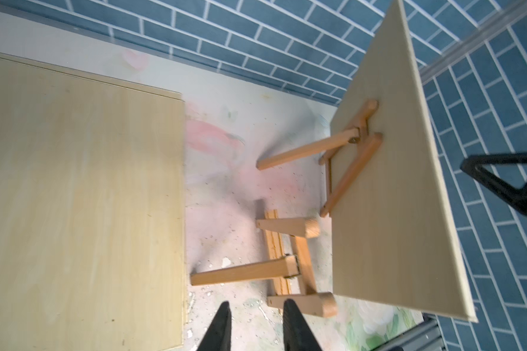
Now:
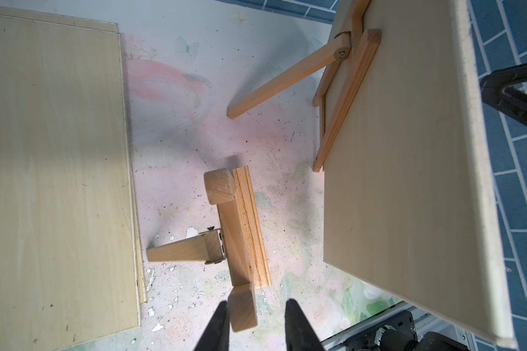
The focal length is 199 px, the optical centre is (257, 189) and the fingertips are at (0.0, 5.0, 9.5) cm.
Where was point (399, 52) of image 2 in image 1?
[396, 152]
